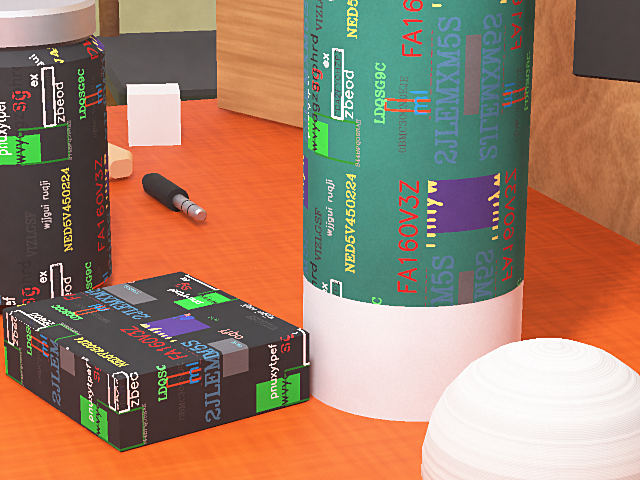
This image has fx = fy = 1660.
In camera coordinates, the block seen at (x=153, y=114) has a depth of 91.3 centimeters.
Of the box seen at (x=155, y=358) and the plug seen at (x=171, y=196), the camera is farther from the plug.
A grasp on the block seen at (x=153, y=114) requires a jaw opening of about 2.8 centimeters.
